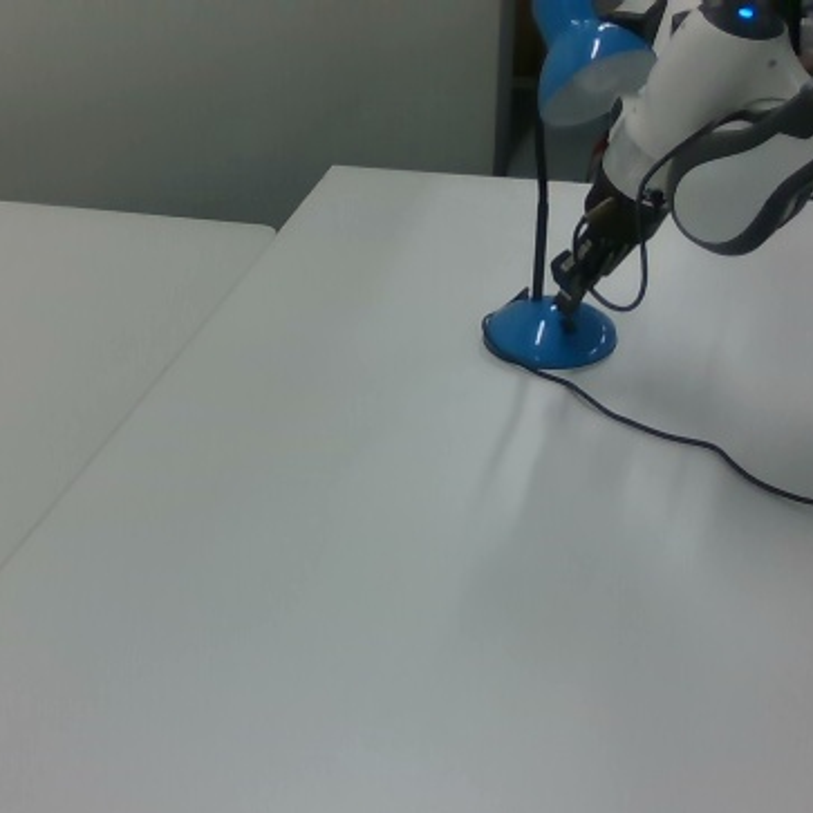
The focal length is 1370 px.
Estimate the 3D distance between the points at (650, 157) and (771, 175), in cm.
16.4
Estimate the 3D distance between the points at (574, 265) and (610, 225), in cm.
5.4
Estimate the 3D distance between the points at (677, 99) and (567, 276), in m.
0.206
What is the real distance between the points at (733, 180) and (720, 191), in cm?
1.3
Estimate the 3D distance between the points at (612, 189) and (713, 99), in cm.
13.9
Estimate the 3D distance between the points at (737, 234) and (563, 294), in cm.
30.5
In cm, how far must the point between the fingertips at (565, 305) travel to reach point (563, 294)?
2.8
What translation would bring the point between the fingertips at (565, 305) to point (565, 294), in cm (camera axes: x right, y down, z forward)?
-0.6, -0.7, -2.8
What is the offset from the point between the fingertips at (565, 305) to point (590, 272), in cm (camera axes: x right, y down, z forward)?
0.9, -2.2, -6.8
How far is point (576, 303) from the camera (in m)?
1.397
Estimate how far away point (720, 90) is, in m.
1.129
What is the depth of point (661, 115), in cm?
117.0
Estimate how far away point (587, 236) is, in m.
1.298
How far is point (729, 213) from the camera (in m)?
1.082
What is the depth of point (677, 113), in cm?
115.7
